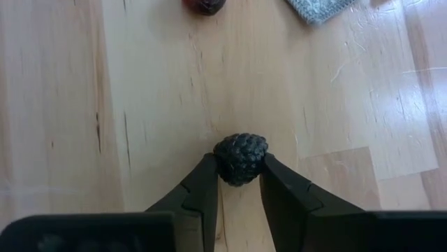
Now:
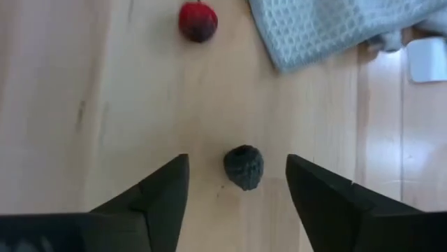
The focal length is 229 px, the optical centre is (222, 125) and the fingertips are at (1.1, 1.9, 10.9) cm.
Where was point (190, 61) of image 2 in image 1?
[204, 41]
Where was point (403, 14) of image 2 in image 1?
out of view
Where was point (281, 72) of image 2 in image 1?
[313, 26]
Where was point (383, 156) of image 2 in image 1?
out of view
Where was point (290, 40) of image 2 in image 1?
out of view
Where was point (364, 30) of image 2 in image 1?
out of view
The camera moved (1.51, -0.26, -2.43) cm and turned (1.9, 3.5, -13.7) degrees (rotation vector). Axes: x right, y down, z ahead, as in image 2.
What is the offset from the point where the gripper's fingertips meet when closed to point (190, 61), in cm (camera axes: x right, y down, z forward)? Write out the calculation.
Same point in image 1: (204, 41)
Lens distortion: small
Without the rotation = (204, 41) rotated by (-1.9, -3.5, 13.7) degrees = (210, 46)
Shift in x = 210 - 190 = 20 px
Pixels from centre = 210 - 222 = -12 px
Depth = (focal length * move right - pixels from centre * move ahead) / shift = (229 * 1.51 - (-12) * (-2.43)) / 20 = (345.79 - 29.16) / 20 = 316.63 / 20 = 15.8 cm
Right of the camera = (x - centre x) * depth / focal length = (190 - 222) * 15.8 / 229 = -2.2 cm
Down from the camera = (y - centre y) * depth / focal length = (61 - 125) * 15.8 / 229 = -4.4 cm
From the fingertips = (right, down, depth) - fingertips = (-2.2, -4.4, 15.8) - (1.1, 1.9, 10.9) = (-3.3, -6.3, 4.9) cm
Between the fingers? no
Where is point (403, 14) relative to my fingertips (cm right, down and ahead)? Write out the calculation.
Same point in image 1: out of view, so can't triangulate
Depth by eye: about 17.8 cm
Right of the camera: about 14.3 cm
Down from the camera: about -8.8 cm
From the fingertips = (right, down, depth) - fingertips = (14.3, -8.8, 17.8) - (1.1, 1.9, 10.9) = (13.2, -10.7, 6.9) cm
Between the fingers? no
